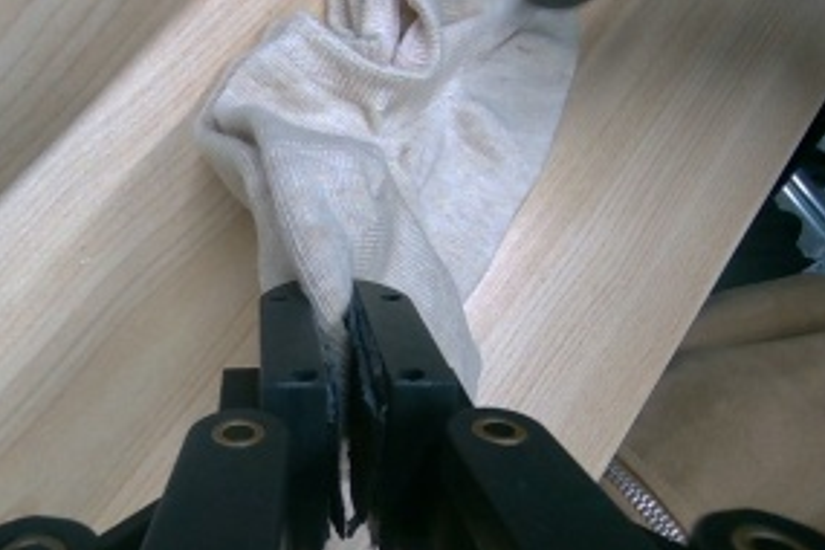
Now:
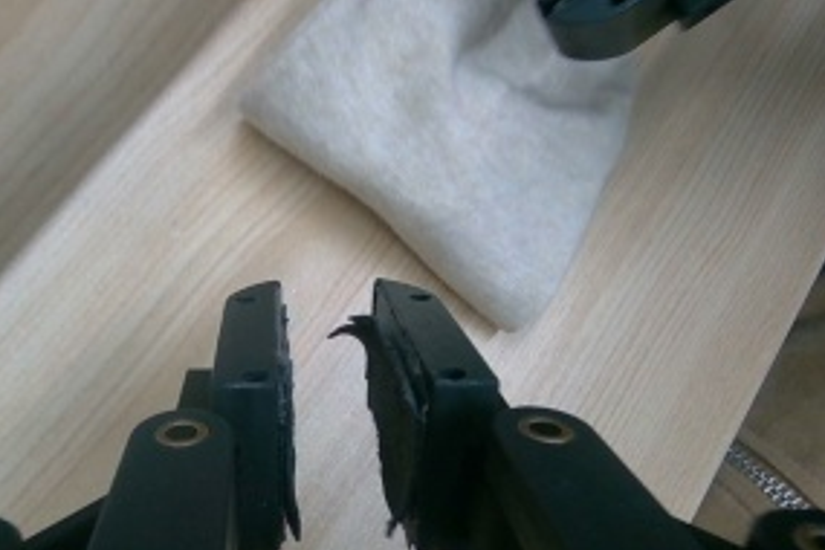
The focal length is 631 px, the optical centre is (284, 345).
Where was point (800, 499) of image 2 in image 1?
[666, 516]
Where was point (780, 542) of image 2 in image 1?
on the gripper
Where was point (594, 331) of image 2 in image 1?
[485, 363]
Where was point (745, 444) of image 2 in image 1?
[626, 463]
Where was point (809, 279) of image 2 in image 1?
[688, 319]
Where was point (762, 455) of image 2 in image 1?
[639, 475]
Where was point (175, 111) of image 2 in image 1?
[88, 139]
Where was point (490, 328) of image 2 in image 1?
hidden
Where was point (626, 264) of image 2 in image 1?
[519, 301]
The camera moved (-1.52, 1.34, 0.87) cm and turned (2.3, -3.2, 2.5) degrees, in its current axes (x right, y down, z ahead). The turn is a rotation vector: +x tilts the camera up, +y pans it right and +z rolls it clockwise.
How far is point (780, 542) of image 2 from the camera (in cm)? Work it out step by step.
Same point in image 1: it moves with the camera, so can't triangulate
Estimated depth ≈ 5.7 cm
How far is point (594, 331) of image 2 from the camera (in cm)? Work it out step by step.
Same point in image 1: (485, 363)
Lens distortion: small
Without the rotation = (485, 363) rotated by (-2.3, 3.2, -2.5) degrees = (526, 379)
Shift in x = 526 - 594 = -68 px
Pixels from centre = 526 - 284 = 242 px
Depth = (focal length × move right - pixels from centre × move ahead) / shift = (631 × (-1.52) - 242 × 0.87) / (-68) = (-959.12 - 210.54) / (-68) = -1169.66 / (-68) = 17.2 cm
